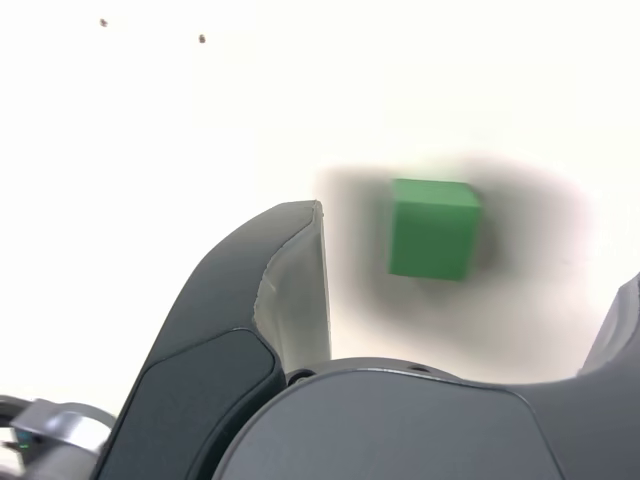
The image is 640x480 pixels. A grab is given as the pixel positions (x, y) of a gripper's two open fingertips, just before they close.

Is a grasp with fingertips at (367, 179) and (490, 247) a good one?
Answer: Yes

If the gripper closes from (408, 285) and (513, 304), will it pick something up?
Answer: No

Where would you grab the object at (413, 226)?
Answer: [[370, 214], [483, 224]]

